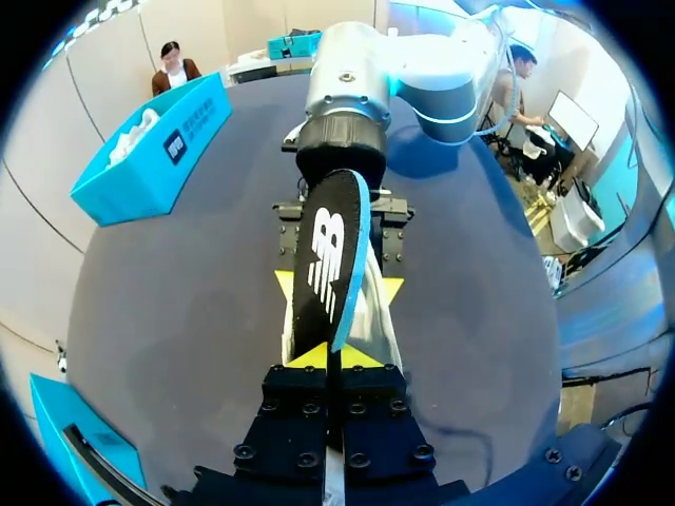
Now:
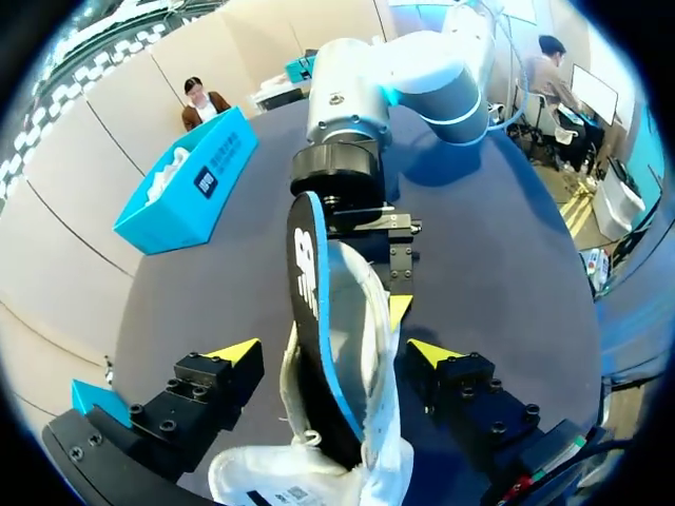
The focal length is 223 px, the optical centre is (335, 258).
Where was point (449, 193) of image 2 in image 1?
[429, 187]
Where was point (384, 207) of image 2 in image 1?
[380, 190]
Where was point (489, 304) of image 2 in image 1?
[465, 293]
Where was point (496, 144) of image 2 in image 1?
[473, 149]
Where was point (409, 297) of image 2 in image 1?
[400, 281]
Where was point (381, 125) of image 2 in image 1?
[384, 111]
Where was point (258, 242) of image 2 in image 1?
[228, 216]
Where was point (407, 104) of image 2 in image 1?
[404, 97]
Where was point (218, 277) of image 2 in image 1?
[181, 252]
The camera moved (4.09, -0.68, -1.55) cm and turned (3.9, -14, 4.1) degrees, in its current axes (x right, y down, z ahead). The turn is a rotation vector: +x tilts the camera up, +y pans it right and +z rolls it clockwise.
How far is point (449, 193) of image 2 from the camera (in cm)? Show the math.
In image 1: (429, 187)
Lens distortion: too large to triangulate
Estimated depth ≈ 29.4 cm
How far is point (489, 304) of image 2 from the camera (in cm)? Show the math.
In image 1: (465, 293)
Lens distortion: too large to triangulate
Estimated depth ≈ 20.3 cm
